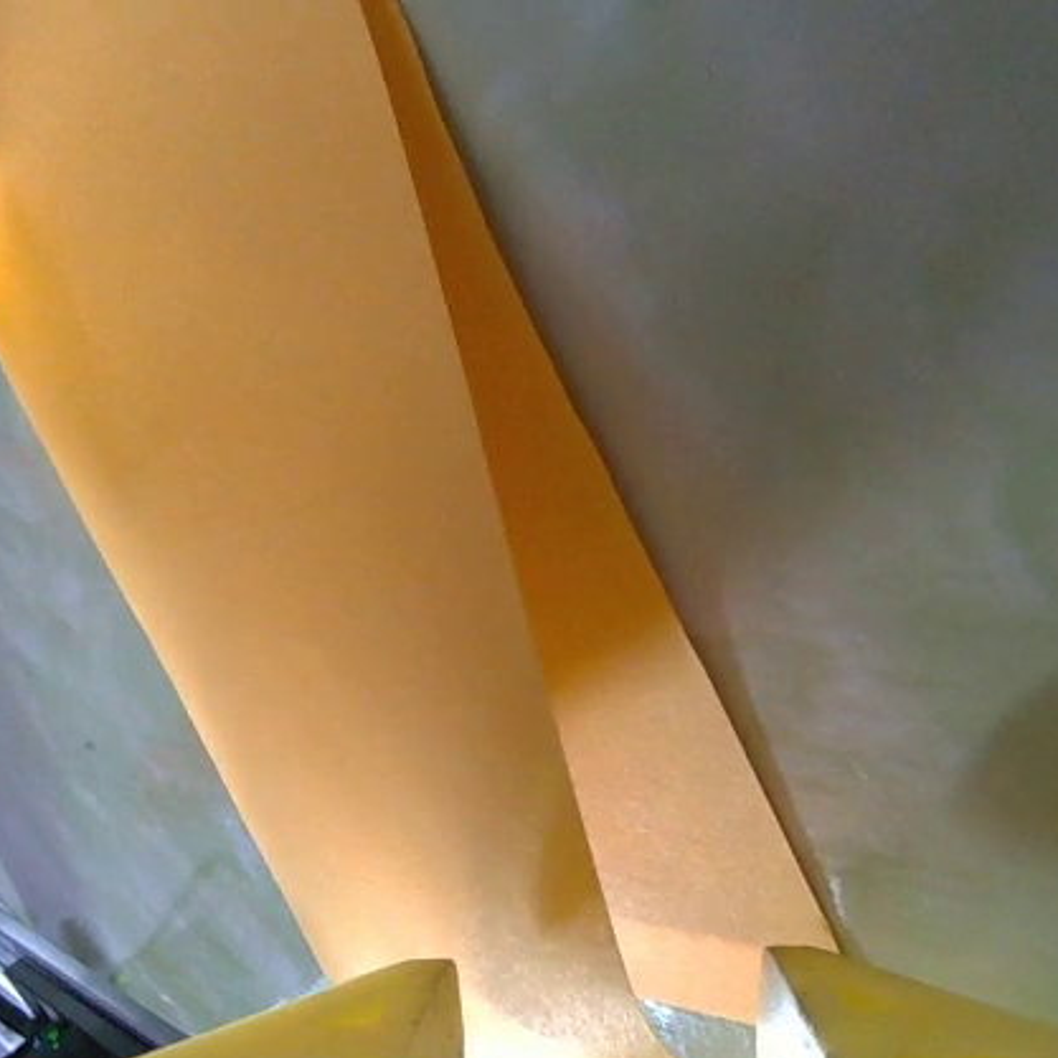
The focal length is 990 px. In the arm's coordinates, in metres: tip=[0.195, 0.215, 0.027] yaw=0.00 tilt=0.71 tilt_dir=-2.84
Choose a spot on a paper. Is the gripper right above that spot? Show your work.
Paper: at (280, 508)
Where the gripper would land: (703, 888)
Error right in the image ~ -0.058 m
Error up in the image ~ 0.027 m
Image right, in the arm's axes = (cos(yaw), sin(yaw)) = (cos(0.00), sin(0.00)) = (1.000, 0.000)
Image up, in the arm's axes = (-sin(yaw), cos(yaw)) = (0.000, 1.000)
Move = error right * image right + error up * image up = -0.058 * (1.000, 0.000) + 0.027 * (0.000, 1.000) = (-0.058, 0.027) m
Goal = tip + move = (0.195, 0.215) + (-0.058, 0.027) = (0.137, 0.242) m
Distance to move = sqrt((-0.058)**2 + 0.027**2) = 0.064 m
Lined up (within 0.02 m)? 0.064 >= 0.02, so no
